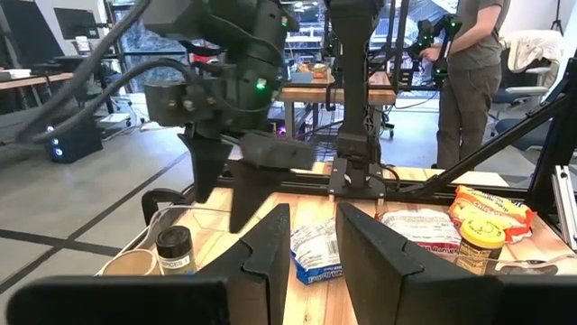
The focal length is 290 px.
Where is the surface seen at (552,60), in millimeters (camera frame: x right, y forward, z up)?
(2483, 2740, 997)

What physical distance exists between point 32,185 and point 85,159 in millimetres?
602

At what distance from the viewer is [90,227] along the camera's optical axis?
2.050 meters

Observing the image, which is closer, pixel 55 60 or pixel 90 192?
pixel 90 192

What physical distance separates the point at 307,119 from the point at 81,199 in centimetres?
216.2

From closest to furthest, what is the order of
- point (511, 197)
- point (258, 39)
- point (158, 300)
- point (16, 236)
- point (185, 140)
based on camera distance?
point (158, 300), point (258, 39), point (185, 140), point (511, 197), point (16, 236)

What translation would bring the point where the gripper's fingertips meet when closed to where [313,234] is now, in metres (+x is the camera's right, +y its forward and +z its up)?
(0.027, 0.368, -0.094)

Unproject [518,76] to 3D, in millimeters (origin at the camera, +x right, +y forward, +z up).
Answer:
(2369, 2992, 922)

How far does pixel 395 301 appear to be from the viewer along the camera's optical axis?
0.062m

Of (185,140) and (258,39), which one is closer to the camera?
(258,39)

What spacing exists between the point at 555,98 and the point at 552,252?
0.265 metres

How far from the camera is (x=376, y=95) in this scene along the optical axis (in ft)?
5.728

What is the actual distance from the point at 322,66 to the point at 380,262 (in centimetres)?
236.3

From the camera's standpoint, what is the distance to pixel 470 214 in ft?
1.727

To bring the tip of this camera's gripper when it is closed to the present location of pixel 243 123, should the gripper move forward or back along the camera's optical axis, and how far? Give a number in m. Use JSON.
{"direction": "forward", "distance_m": 0.149}

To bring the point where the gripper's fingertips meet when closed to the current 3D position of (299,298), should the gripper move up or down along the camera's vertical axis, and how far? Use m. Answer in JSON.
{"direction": "down", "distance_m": 0.172}

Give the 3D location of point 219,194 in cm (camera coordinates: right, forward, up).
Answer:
(-16.9, 69.8, -7.0)

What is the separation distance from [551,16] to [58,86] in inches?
226.20

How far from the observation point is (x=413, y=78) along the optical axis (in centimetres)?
212.4

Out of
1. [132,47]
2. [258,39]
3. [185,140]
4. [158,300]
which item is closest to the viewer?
[158,300]

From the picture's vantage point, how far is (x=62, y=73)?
3.291 meters

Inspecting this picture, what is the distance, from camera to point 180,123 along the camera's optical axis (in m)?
0.233

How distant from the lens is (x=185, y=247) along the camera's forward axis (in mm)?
374

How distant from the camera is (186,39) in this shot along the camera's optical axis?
22.6 cm

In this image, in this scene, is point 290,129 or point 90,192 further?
point 90,192

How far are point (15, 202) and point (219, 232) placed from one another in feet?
9.182

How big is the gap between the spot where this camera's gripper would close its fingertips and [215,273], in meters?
0.057
